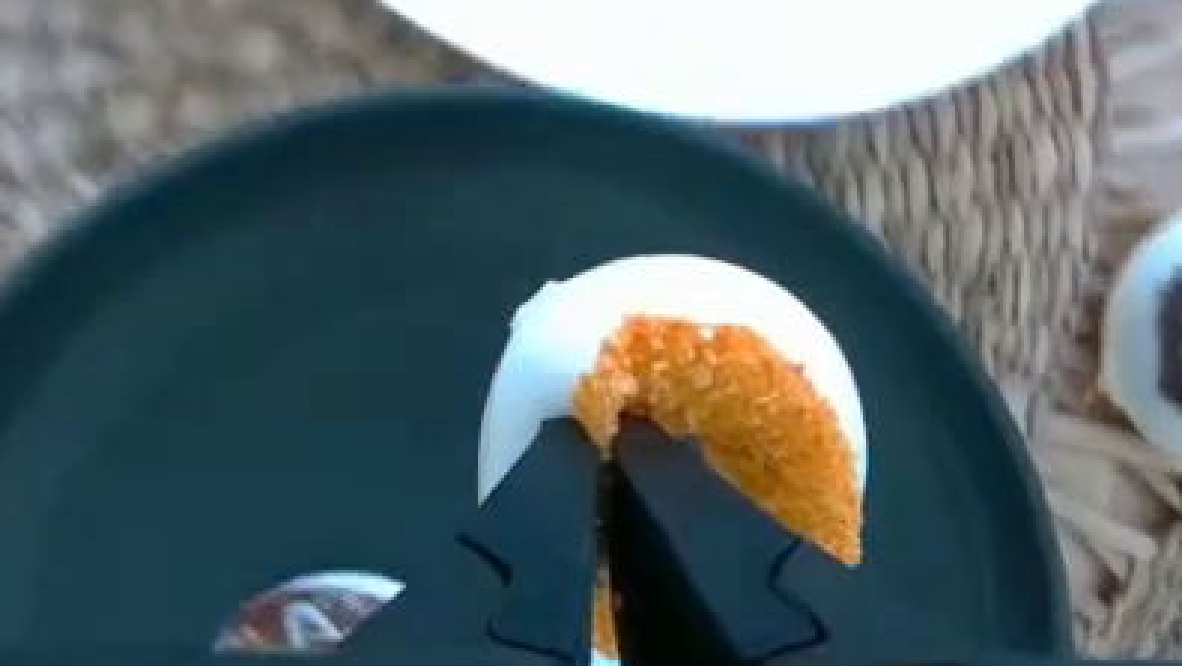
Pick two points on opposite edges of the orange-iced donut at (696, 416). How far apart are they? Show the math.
True span ≈ 4.3 cm
Edge pixels: (502, 359), (863, 426)
Span in pixels = √((863 − 502)² + (426 − 359)²) = 367 px
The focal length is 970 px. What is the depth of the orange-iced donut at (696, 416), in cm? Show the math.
Depth = focal length × true span / span in pixels = 970 × 4.3 / 367 = 11.4 cm
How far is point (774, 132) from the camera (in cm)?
17.9
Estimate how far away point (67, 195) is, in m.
0.170
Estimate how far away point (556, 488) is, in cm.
8.5
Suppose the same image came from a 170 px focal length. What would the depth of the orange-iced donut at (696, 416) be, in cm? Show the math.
Depth = focal length × true span / span in pixels = 170 × 4.3 / 367 = 2.0 cm
